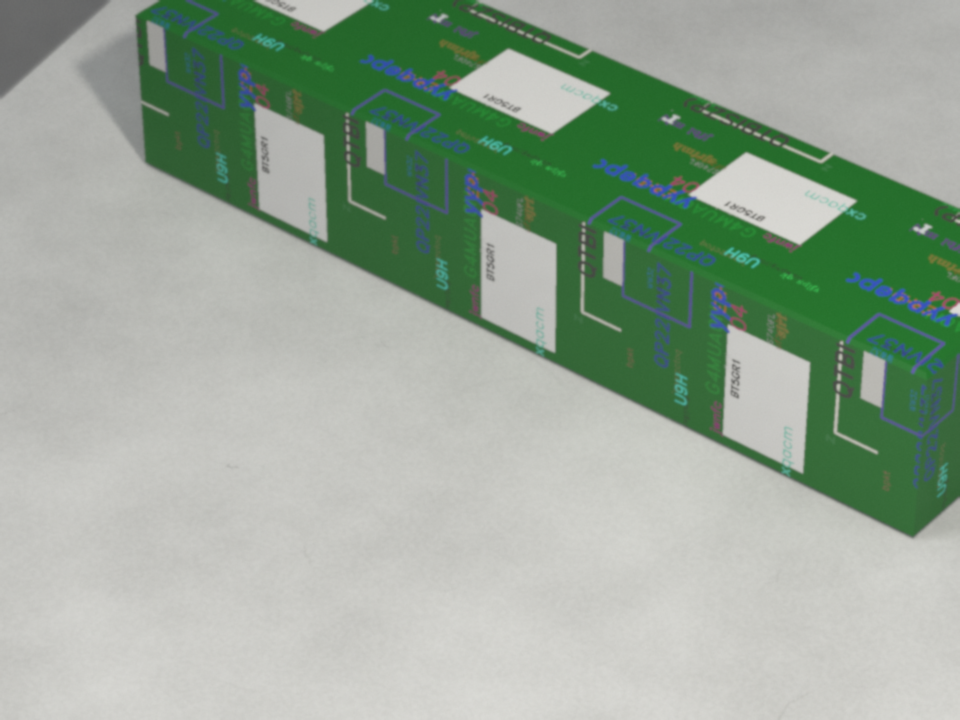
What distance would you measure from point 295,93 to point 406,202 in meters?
0.03

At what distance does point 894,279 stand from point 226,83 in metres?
0.14

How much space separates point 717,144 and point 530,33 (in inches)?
2.02

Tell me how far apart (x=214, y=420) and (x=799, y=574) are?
112mm

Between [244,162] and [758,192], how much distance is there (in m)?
0.11

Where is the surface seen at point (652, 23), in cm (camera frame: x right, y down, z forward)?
(3.6, -7.1, 78.1)

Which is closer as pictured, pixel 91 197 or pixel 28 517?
pixel 28 517

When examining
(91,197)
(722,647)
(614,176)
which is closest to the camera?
(722,647)

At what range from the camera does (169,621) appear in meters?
0.63

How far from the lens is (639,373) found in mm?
671

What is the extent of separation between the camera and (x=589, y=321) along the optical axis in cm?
67.3

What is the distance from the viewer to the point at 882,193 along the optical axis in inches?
26.23

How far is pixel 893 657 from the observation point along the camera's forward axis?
620 millimetres

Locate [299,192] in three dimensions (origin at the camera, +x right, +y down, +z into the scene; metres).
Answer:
(-0.035, -0.032, 0.710)

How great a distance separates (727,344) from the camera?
2.138ft

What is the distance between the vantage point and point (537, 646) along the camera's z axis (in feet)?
2.04

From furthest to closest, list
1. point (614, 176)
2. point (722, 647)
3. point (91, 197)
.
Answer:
point (91, 197)
point (614, 176)
point (722, 647)

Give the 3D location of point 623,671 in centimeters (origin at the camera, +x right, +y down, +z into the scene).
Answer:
(2.4, 5.2, 61.8)

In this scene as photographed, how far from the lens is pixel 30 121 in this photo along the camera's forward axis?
752 mm

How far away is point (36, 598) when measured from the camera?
0.63 metres

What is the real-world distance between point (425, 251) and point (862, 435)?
99 millimetres

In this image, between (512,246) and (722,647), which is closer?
(722,647)

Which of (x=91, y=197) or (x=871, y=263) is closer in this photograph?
(x=871, y=263)
